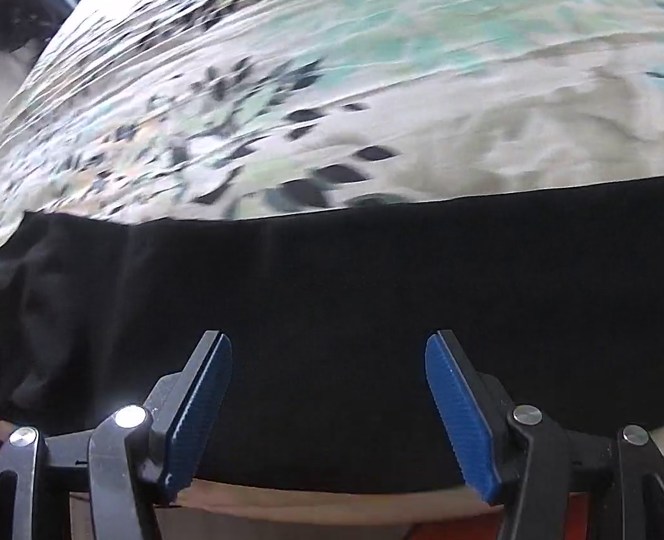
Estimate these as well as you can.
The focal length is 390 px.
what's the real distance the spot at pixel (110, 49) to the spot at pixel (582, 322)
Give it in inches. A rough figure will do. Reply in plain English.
The actual distance between the spot at pixel (110, 49) and the spot at pixel (582, 322) is close to 34 in.
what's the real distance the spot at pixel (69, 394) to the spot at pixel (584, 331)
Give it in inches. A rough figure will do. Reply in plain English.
The actual distance between the spot at pixel (69, 394) and the spot at pixel (584, 331) is close to 15 in.
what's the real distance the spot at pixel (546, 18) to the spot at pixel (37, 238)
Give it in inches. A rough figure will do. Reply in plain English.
The actual distance between the spot at pixel (546, 18) and the spot at pixel (37, 238) is close to 23 in.
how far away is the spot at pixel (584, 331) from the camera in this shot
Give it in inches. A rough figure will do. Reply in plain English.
In this image, the depth of the spot at pixel (584, 331) is roughly 7 in.
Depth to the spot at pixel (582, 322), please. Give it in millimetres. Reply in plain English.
The distance from the camera to the spot at pixel (582, 322) is 175 mm.
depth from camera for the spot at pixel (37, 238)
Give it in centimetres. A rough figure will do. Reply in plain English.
In this image, the depth of the spot at pixel (37, 238) is roughly 35 cm.
